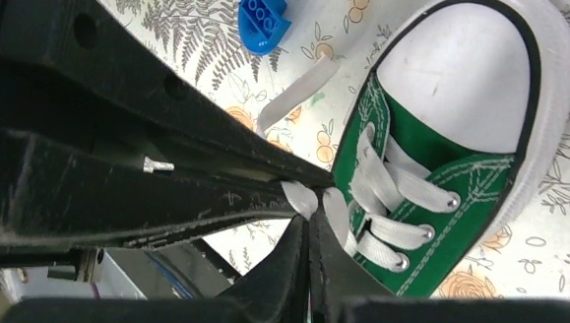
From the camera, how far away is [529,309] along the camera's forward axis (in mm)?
32

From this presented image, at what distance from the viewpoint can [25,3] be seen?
9.2cm

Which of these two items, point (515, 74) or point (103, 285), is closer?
point (515, 74)

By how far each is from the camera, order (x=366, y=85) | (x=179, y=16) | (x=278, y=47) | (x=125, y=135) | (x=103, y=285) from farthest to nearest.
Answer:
1. (x=103, y=285)
2. (x=179, y=16)
3. (x=278, y=47)
4. (x=366, y=85)
5. (x=125, y=135)

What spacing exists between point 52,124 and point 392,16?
16.8cm

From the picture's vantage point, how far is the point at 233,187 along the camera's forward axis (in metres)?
0.141

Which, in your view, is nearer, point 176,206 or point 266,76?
point 176,206

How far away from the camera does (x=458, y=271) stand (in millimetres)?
223

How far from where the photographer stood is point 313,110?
0.265m

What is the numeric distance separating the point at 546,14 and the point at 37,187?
0.164 metres

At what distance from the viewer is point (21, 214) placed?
86 mm

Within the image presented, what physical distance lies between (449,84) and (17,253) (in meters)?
0.154

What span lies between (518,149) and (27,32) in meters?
0.158

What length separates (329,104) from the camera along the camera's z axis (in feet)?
0.839

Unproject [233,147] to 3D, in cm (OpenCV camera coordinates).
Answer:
(-1.6, -0.5, 14.0)

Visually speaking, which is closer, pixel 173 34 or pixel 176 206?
pixel 176 206

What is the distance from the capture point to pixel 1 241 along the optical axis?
0.086m

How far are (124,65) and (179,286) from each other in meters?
0.349

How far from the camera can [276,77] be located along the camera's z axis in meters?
0.279

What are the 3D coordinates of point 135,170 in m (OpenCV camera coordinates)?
(-0.039, 0.003, 0.116)

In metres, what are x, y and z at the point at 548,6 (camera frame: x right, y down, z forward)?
(0.096, -0.056, 0.148)

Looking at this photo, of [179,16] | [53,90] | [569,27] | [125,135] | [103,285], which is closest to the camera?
[53,90]
